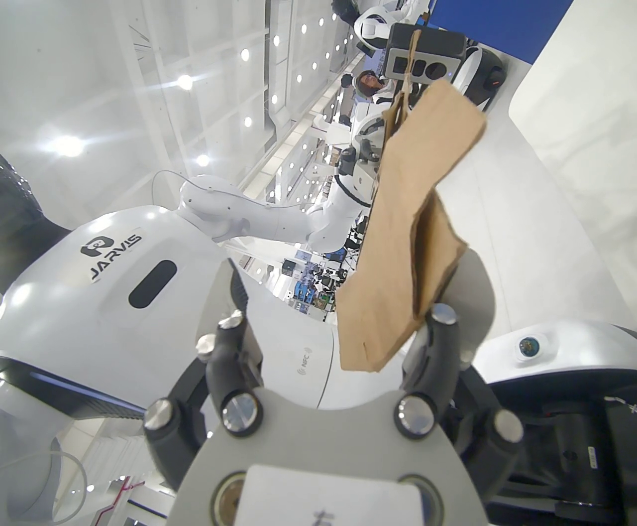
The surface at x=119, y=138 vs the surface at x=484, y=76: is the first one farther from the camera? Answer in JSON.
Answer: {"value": true}
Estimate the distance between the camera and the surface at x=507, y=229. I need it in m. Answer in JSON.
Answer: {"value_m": 1.31}
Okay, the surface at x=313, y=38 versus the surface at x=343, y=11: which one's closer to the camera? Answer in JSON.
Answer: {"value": "surface at x=343, y=11"}
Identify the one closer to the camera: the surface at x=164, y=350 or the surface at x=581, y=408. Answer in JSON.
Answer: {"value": "surface at x=164, y=350"}
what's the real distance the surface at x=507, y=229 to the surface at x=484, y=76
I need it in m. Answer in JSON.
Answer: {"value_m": 1.48}
